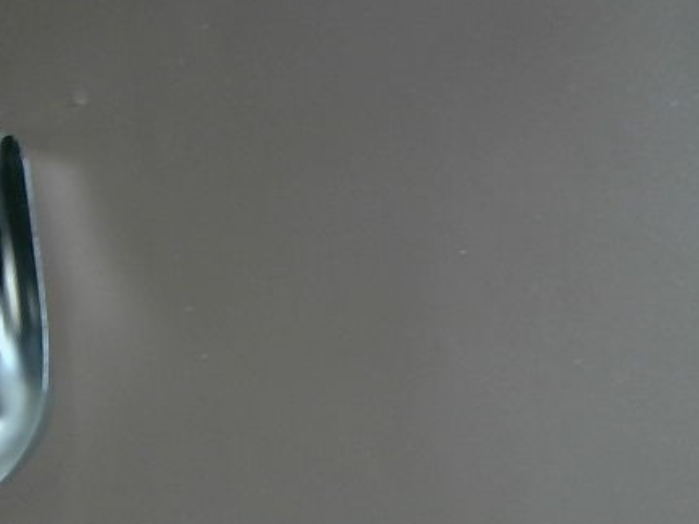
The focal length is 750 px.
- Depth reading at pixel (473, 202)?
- 11.5 inches.
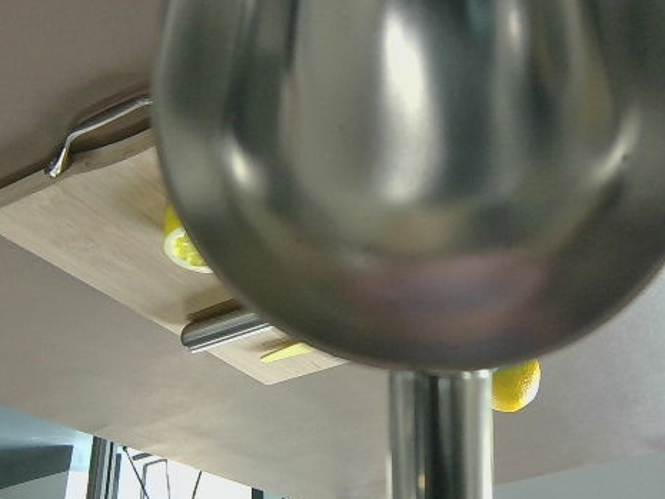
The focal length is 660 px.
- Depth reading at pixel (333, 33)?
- 4.1 inches.
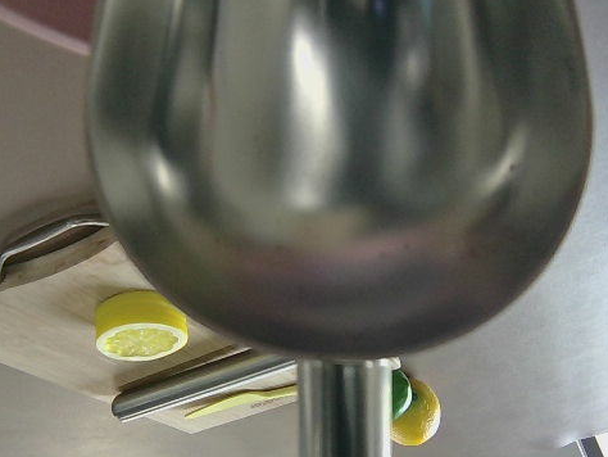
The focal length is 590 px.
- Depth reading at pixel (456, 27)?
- 4.1 inches.
